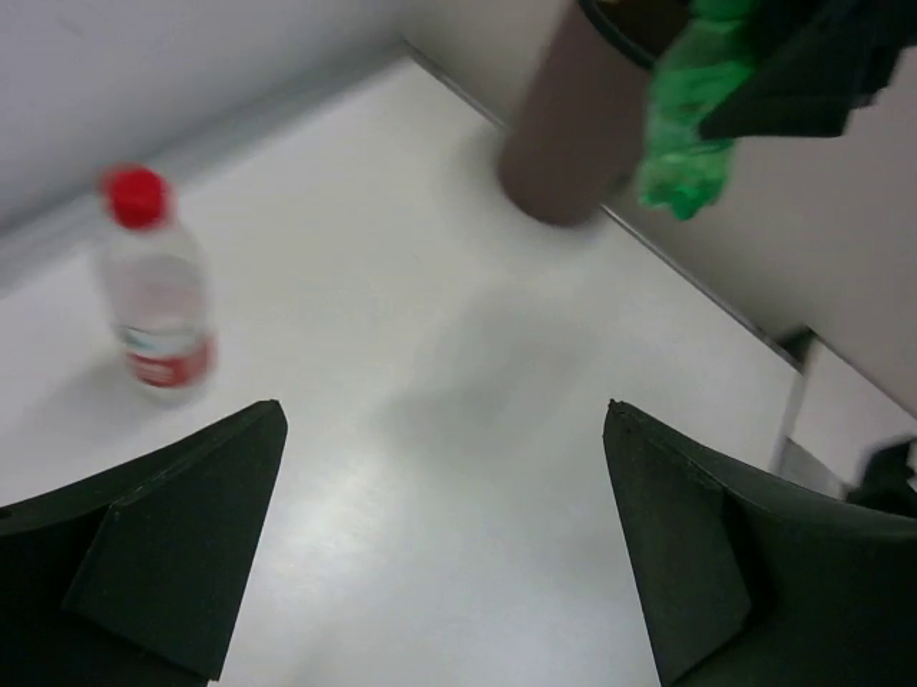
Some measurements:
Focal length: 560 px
If the centre marker had to be moved to sit on the red cap near column 135, row 192, should the marker go left or right?
A: right B: left

B

If only the right half of the picture were blacked out, would the red cap near column 135, row 192 be mostly blacked out too?
A: no B: yes

A

